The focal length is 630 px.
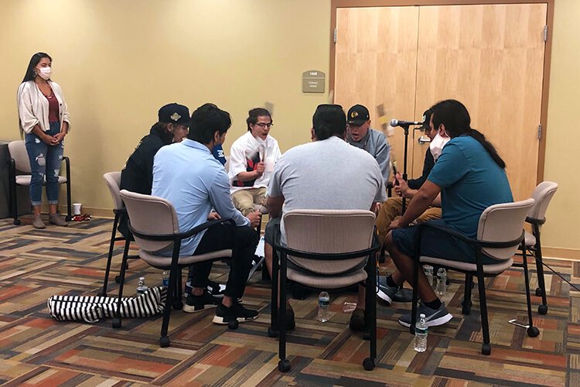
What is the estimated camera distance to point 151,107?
21.4ft

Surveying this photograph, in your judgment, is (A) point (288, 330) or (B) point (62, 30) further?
(B) point (62, 30)

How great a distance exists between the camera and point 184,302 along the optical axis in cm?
387

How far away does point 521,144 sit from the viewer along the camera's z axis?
538cm

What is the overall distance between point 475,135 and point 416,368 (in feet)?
4.20

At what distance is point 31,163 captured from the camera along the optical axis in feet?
20.6

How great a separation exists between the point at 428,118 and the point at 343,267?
150 cm

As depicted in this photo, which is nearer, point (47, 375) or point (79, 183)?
point (47, 375)

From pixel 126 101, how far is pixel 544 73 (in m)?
4.10

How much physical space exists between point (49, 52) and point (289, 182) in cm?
473

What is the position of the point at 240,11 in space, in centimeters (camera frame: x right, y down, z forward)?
(-49, -177, 609)

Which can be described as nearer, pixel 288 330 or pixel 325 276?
pixel 325 276

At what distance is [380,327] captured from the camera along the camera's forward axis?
3.56 metres

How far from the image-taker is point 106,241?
564cm

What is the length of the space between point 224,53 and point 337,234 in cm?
381

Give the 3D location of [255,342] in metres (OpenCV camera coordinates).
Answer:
(-0.18, 0.79, 3.30)

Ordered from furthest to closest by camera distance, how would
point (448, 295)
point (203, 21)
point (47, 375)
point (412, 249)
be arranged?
point (203, 21) > point (448, 295) > point (412, 249) > point (47, 375)

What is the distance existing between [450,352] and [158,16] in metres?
4.63

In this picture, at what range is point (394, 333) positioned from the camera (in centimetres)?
348

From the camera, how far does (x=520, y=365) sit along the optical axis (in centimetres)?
305

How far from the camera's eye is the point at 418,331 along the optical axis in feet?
10.6

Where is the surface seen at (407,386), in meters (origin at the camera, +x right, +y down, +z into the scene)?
(0.52, 0.86, 2.79)

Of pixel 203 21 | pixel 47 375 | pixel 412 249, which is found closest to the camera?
pixel 47 375
